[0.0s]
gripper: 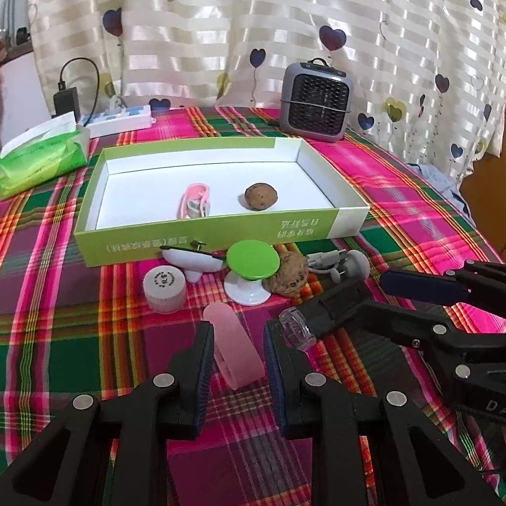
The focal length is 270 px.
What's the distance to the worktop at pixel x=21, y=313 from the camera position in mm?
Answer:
Roughly 148 mm
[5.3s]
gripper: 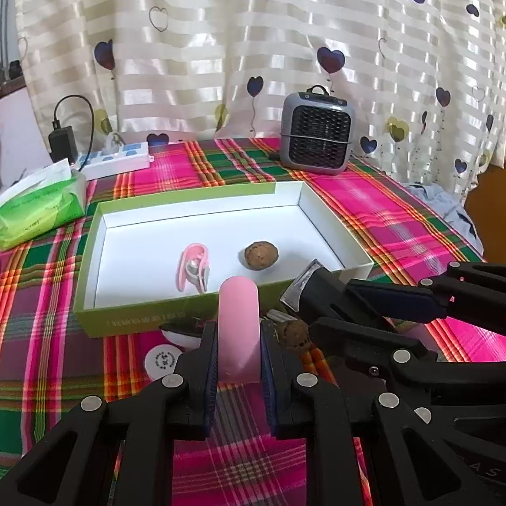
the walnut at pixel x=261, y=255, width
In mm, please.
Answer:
Roughly 30 mm
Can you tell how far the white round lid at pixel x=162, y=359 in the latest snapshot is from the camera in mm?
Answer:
Roughly 157 mm
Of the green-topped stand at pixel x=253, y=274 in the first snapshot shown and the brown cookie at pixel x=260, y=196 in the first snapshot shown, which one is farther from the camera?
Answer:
The brown cookie
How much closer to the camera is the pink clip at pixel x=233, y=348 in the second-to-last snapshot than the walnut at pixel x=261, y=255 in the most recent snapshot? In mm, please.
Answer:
97 mm
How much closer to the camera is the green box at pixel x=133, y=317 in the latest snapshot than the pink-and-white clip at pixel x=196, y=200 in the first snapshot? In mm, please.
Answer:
51 mm
